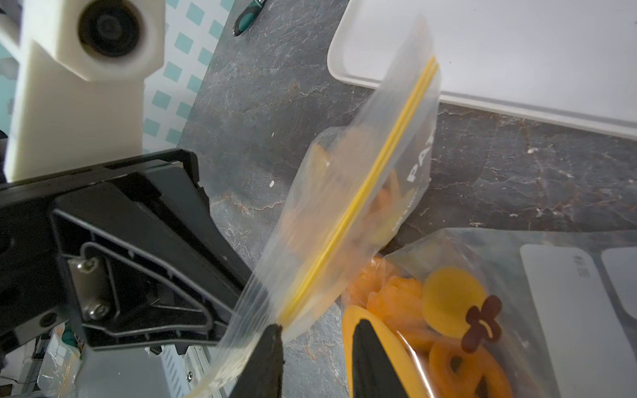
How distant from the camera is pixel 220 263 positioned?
102 millimetres

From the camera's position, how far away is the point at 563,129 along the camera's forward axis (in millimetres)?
150

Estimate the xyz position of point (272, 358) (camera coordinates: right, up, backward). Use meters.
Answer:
(-0.013, -0.043, -0.081)

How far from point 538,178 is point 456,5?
0.438ft

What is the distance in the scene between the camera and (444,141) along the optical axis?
191 millimetres

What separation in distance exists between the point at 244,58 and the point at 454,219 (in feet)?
1.283

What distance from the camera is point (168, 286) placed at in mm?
113

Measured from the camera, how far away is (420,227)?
0.190 m

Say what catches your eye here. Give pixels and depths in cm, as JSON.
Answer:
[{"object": "cookies", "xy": [466, 380], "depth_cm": 12.9}]

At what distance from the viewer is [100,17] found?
8.6cm

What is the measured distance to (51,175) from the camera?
10.9cm

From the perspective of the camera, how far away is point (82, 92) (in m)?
0.103

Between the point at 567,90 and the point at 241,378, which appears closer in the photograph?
the point at 241,378

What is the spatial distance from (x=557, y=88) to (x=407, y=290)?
0.435 feet

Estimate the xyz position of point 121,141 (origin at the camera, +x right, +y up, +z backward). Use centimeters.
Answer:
(-9.0, 2.5, -12.4)

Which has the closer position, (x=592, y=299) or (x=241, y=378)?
(x=241, y=378)

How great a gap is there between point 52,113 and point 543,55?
24.2 cm

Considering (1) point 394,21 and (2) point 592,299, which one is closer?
(2) point 592,299
